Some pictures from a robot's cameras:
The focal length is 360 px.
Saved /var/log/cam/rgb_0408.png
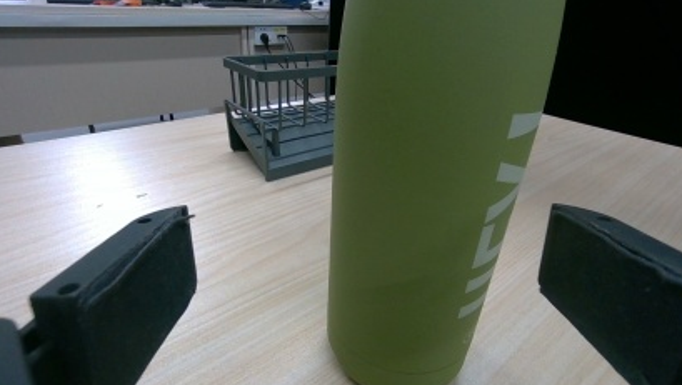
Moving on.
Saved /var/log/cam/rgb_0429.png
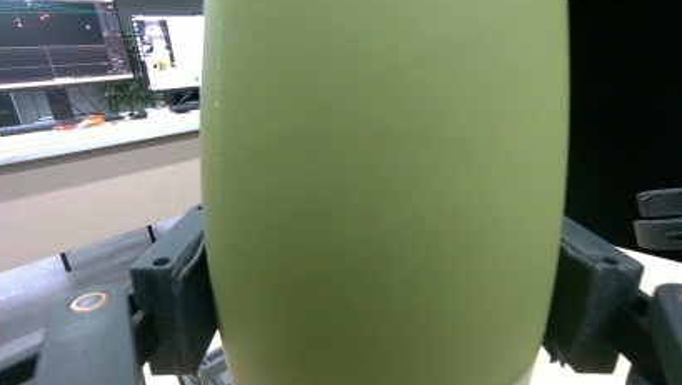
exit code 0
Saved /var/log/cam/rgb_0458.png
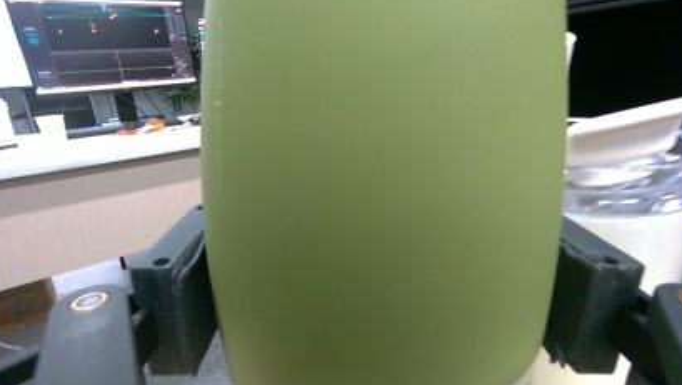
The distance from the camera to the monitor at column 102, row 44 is 140.8 centimetres.
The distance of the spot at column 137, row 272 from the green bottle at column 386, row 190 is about 5.0 centimetres.
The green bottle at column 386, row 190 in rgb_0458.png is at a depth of 5.2 centimetres.
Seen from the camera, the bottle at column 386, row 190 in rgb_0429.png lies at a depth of 5.1 centimetres.
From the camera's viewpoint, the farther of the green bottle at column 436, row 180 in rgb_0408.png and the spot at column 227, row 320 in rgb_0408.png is the spot at column 227, row 320 in rgb_0408.png.
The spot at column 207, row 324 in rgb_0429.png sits 7.8 centimetres from the camera.
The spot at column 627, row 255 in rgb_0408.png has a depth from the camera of 6.8 centimetres.
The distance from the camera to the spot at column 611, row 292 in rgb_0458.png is 6.9 centimetres.
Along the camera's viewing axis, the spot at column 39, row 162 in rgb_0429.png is 118.6 centimetres out.
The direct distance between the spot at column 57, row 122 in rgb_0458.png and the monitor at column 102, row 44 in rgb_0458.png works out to 44.4 centimetres.
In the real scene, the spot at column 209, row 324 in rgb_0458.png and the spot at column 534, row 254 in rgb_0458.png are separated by 6.7 centimetres, point to point.
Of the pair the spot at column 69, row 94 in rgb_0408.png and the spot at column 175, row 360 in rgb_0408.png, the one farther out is the spot at column 69, row 94 in rgb_0408.png.
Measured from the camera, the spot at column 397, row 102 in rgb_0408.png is 10.2 centimetres away.
